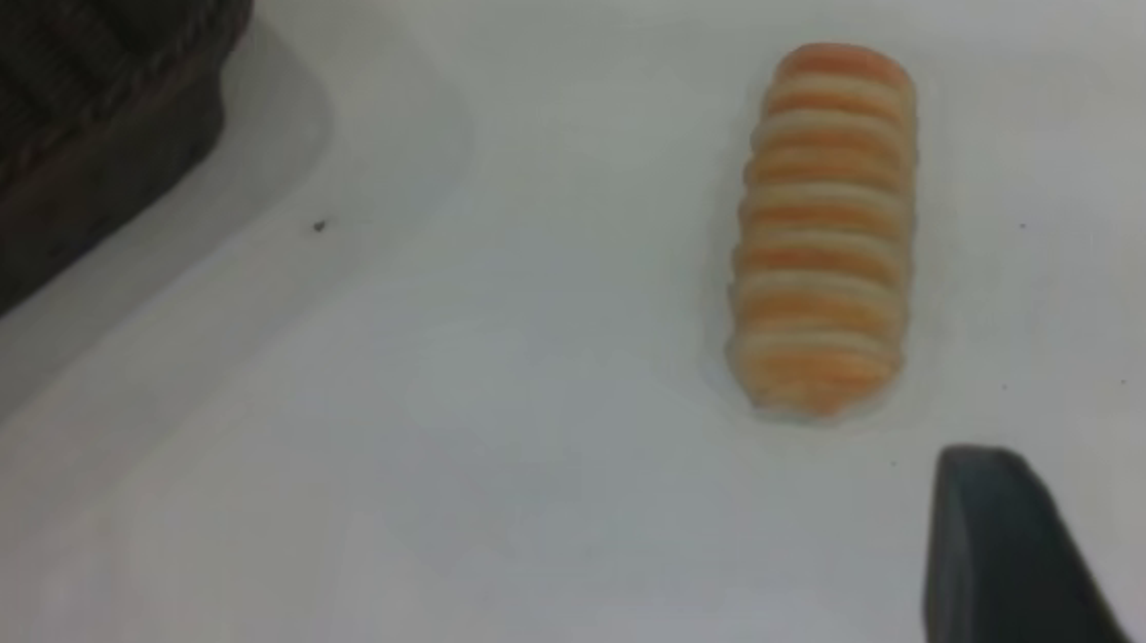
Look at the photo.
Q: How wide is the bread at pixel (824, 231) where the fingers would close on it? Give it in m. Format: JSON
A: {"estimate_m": 0.062}
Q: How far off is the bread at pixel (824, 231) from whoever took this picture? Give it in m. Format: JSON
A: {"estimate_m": 0.439}
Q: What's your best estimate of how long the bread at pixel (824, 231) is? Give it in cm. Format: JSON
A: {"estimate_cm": 14.4}
